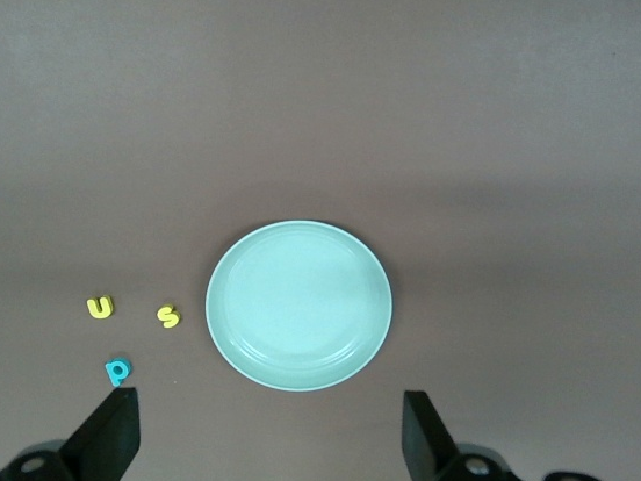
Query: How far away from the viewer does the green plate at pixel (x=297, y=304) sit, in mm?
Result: 498 mm
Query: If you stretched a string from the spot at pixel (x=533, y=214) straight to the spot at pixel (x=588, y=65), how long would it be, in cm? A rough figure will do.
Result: 15 cm
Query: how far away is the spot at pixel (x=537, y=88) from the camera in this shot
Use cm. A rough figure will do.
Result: 44 cm
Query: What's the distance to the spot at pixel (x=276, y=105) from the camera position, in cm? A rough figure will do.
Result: 44 cm
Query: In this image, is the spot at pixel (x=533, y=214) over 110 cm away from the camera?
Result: No
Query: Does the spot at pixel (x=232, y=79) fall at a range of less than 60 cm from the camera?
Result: Yes
